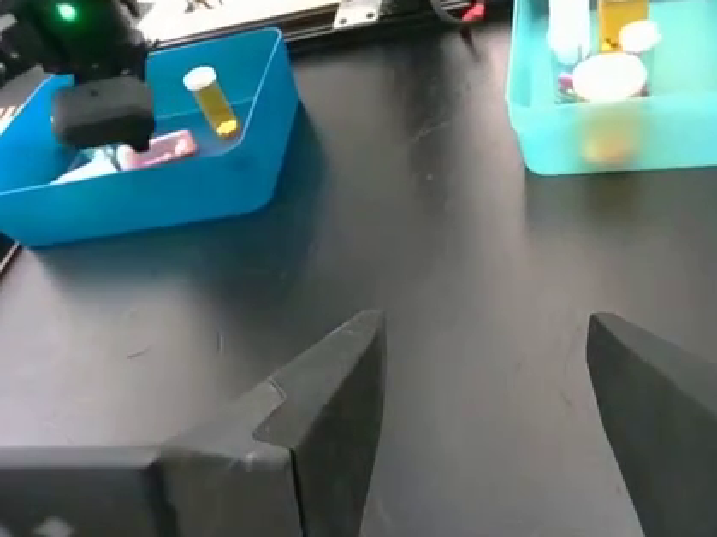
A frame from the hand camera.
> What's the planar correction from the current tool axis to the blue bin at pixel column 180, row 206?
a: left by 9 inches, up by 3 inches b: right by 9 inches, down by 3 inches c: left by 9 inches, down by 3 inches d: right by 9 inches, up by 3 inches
c
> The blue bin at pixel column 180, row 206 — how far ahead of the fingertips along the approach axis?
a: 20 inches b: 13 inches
b
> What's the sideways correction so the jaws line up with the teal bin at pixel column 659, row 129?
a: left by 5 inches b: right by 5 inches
b
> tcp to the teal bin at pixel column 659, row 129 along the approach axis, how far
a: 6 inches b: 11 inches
b
